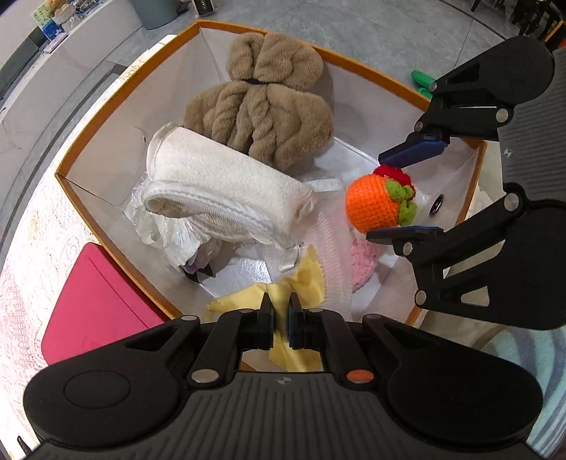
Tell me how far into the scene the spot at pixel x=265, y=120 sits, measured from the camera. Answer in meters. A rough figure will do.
The depth is 0.17 metres.
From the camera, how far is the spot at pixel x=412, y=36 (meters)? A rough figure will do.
Somewhere near 0.81 metres.
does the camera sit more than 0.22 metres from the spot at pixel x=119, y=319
No.
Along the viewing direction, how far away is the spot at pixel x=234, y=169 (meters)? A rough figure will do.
The depth is 0.15 metres.
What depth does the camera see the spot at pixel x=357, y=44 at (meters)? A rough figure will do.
About 0.81 metres.
